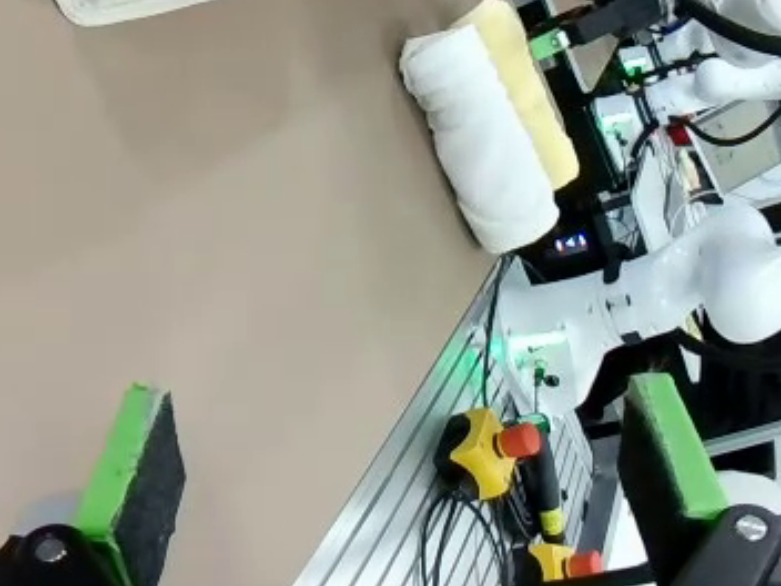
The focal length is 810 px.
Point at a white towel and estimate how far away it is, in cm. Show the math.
Location: (487, 154)
Endpoints: (434, 36), (526, 243)
Span in pixels = √((526 - 434)² + (243 - 36)²) = 227 px
Real span ≈ 20.5 cm
Depth = focal length · real span / span in pixels = 810 · 20.5 / 227 = 73.1 cm
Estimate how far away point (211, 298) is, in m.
0.418
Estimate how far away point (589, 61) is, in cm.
209.8
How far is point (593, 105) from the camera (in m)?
1.995
